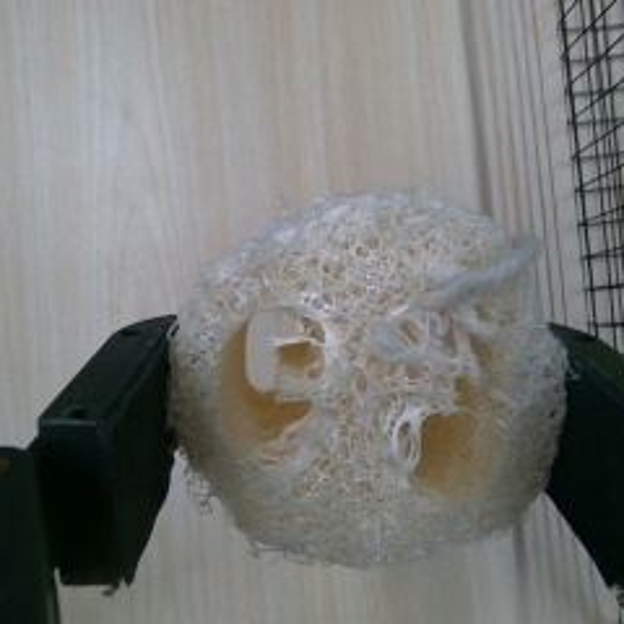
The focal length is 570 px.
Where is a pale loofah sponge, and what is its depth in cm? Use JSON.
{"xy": [367, 357], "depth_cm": 7.0}
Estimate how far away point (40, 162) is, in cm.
23.3
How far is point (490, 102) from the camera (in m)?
0.225
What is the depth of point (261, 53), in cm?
23.1
